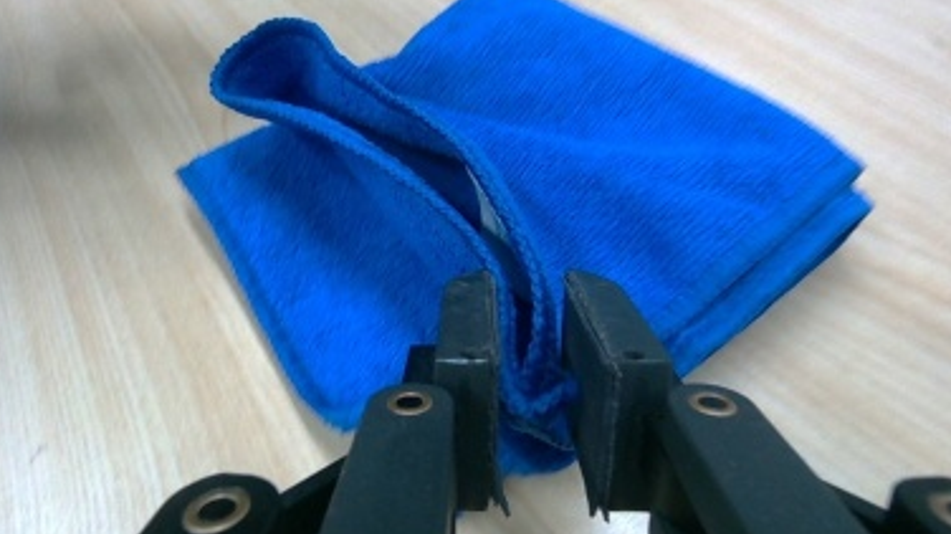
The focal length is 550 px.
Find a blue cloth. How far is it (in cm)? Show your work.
Location: (529, 150)
Edge pixels: (275, 347), (668, 53)
Span in pixels = sqrt((668 - 275)^2 + (347 - 53)^2) = 491 px
Real span ≈ 14.9 cm
Depth = focal length * real span / span in pixels = 550 * 14.9 / 491 = 16.7 cm
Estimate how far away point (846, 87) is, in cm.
20.1
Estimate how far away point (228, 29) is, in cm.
25.7
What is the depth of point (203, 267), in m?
0.175
